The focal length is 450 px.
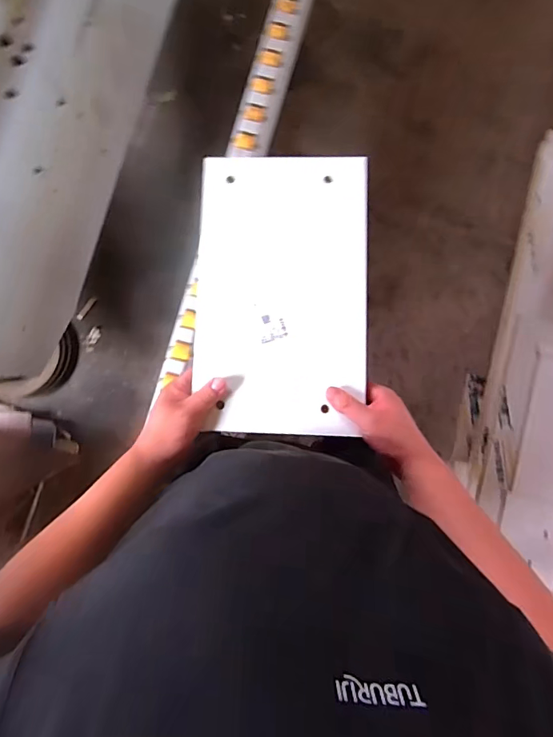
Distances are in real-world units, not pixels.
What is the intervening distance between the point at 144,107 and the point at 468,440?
58.62 inches

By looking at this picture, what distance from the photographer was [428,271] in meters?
1.753

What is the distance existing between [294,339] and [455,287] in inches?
51.97

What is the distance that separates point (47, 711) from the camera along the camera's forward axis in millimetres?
222

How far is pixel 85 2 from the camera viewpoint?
0.962 m

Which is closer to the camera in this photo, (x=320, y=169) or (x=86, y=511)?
(x=86, y=511)

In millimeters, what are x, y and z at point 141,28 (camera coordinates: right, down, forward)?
(-419, -1056, 1281)

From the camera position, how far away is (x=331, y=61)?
1.639 meters

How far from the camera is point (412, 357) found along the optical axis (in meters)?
1.602

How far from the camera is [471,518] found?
51.5 cm

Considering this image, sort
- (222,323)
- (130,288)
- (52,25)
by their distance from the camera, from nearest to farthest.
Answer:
1. (222,323)
2. (52,25)
3. (130,288)

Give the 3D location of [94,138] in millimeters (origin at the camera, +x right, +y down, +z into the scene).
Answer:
(-497, -632, 1153)

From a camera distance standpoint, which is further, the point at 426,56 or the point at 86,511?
the point at 426,56

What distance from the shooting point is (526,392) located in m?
0.971

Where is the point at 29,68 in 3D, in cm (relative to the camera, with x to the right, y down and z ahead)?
(-49.0, -59.7, 81.6)

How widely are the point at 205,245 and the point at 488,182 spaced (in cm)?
148.6

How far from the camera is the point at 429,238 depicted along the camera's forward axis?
1.734 m

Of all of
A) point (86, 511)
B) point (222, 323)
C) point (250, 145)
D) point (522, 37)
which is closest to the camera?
point (86, 511)

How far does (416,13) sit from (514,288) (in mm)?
1485

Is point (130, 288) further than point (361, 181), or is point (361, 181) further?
point (130, 288)

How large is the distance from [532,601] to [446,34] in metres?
2.229

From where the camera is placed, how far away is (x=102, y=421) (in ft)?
5.169

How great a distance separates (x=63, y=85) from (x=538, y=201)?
1.216 meters
